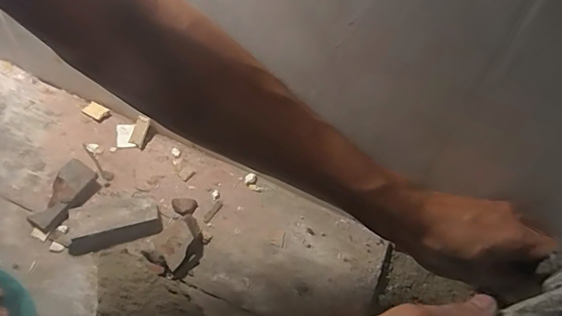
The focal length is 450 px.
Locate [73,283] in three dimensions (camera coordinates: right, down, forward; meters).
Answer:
(-0.205, 0.124, 0.432)

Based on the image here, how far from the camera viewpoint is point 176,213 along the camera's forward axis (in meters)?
0.488

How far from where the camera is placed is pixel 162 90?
28.8 cm

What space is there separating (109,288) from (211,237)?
4.44 inches

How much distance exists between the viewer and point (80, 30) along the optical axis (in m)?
0.255

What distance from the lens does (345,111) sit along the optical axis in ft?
1.228

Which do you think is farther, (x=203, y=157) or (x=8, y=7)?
(x=203, y=157)

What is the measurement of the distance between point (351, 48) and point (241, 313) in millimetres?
267

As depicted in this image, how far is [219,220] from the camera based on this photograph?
1.598 ft

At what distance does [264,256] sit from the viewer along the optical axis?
46.8 centimetres

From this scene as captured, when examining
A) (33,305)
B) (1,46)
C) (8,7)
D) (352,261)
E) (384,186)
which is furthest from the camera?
(1,46)

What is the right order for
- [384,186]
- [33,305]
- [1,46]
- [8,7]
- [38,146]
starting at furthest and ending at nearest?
[1,46] → [38,146] → [33,305] → [384,186] → [8,7]

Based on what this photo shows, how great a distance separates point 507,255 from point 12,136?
0.542 m

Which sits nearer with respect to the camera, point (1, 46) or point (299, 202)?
point (299, 202)

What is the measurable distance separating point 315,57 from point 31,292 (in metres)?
0.346

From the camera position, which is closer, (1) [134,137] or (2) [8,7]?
(2) [8,7]

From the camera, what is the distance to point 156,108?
29.9 centimetres

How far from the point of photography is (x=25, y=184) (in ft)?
1.619

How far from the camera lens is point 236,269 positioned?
1.497 ft

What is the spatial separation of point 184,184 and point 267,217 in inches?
4.09

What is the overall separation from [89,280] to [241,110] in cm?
26.2

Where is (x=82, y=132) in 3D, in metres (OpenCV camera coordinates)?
(-0.243, -0.031, 0.541)

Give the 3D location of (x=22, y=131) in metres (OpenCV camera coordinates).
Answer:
(-0.315, -0.032, 0.537)
